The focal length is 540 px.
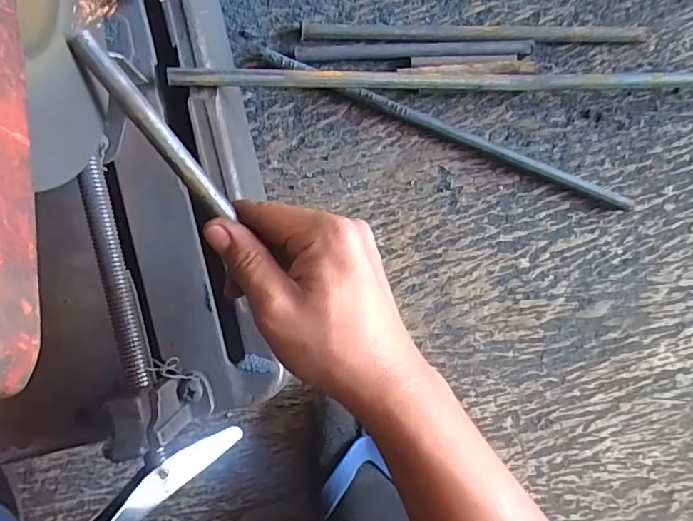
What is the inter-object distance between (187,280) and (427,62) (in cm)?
26.2

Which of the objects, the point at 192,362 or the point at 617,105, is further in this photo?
the point at 617,105

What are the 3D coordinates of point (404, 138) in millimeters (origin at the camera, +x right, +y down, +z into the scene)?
(50, -105, 459)

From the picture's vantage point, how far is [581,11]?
18.00 inches

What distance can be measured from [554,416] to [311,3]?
0.412 metres

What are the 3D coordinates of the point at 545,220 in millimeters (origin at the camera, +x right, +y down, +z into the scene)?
(172, -35, 461)

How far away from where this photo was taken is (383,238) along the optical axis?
1.509 ft

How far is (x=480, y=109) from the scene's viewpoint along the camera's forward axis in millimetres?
459

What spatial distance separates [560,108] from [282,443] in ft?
1.229

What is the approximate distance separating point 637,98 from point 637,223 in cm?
10.6

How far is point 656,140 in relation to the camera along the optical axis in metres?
0.460

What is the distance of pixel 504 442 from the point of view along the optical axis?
46.3cm

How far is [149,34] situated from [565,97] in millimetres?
339

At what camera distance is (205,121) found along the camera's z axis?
0.388 m

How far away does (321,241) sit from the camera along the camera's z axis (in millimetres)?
249

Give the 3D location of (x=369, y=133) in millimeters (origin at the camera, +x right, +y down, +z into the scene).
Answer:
(20, -108, 458)

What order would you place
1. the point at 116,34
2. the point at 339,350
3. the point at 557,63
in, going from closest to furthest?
1. the point at 339,350
2. the point at 116,34
3. the point at 557,63

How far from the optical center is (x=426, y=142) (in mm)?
459

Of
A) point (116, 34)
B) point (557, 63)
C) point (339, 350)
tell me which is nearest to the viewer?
point (339, 350)

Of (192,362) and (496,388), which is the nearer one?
(192,362)

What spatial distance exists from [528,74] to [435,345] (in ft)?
0.771

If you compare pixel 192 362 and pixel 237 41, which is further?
pixel 237 41

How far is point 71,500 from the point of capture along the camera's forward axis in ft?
1.503
